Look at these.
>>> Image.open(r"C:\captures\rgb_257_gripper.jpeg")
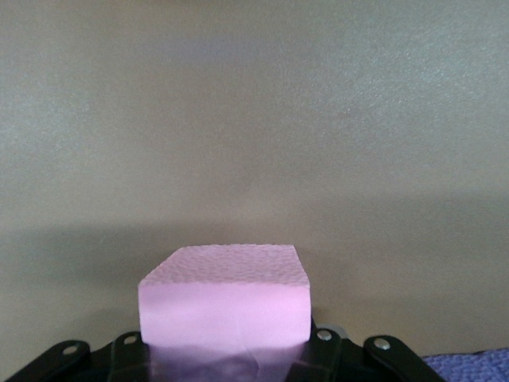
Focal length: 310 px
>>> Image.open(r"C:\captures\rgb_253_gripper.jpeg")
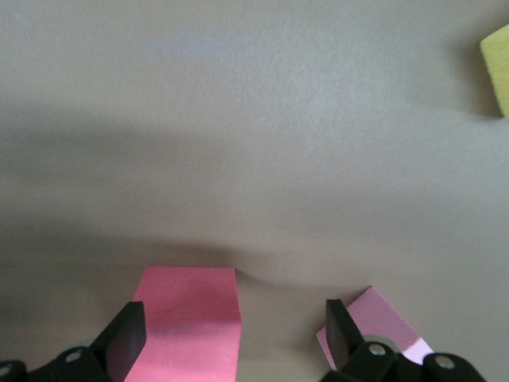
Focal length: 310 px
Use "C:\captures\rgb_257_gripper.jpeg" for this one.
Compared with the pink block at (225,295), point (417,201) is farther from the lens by 0.055 metres.
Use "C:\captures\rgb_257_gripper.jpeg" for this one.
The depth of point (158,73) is 0.157 metres.
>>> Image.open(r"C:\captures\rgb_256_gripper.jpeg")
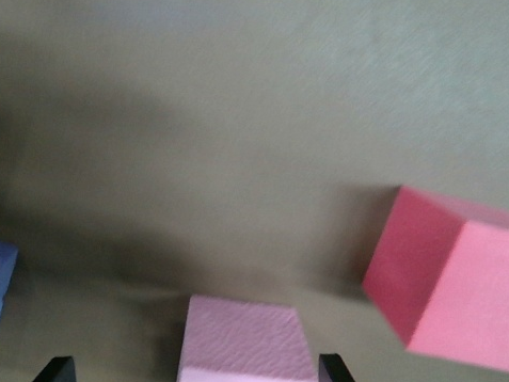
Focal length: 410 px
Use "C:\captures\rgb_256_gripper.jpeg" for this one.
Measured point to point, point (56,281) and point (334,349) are 0.161 metres apart.
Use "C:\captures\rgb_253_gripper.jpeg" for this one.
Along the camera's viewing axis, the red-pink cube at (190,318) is 0.153 metres out.
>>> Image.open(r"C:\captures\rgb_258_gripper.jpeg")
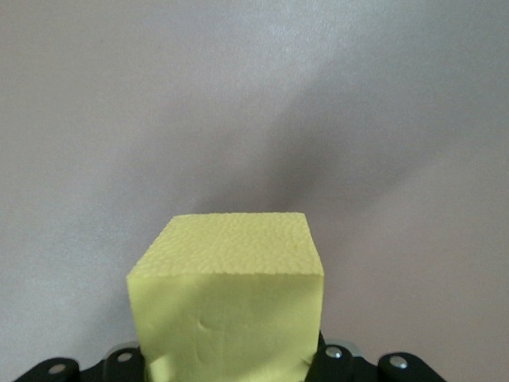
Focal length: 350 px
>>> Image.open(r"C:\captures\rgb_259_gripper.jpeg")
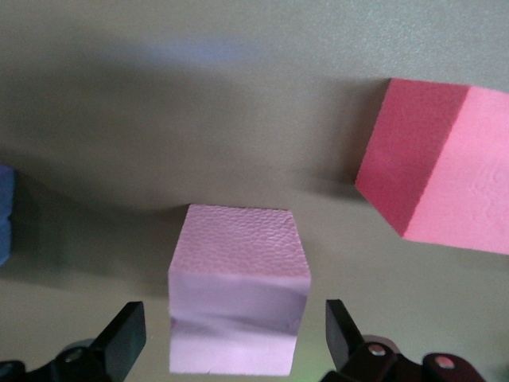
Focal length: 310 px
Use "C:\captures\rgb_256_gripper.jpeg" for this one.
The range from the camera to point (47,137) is 0.195 metres.
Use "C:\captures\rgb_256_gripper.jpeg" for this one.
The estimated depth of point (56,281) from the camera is 0.214 metres.
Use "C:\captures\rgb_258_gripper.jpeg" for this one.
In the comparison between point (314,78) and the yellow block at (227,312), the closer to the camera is the yellow block at (227,312).
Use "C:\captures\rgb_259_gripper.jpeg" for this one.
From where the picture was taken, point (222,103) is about 0.153 metres away.
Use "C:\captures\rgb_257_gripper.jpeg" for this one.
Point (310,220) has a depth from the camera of 0.161 metres.
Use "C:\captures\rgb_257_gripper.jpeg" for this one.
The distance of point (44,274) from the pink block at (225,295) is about 0.130 metres.
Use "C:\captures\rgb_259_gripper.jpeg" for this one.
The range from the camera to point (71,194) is 0.169 metres.
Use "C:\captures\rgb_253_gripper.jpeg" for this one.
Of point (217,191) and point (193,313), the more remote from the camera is point (217,191).
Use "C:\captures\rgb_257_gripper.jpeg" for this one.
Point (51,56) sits 0.159 metres from the camera.
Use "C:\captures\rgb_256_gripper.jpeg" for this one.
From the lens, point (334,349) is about 0.238 metres away.
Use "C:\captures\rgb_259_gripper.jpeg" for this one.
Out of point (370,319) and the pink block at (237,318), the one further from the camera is point (370,319).
